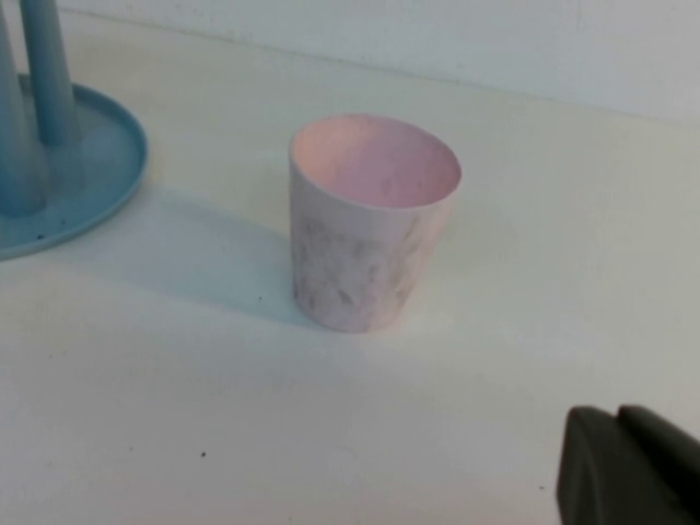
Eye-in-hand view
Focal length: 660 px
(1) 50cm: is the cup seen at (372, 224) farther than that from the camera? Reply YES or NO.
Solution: NO
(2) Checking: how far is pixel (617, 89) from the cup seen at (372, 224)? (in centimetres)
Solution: 35.9cm
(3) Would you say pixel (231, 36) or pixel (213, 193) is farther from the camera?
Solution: Pixel (231, 36)
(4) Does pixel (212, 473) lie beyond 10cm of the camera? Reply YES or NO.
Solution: YES
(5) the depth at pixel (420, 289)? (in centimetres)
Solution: 35.6cm
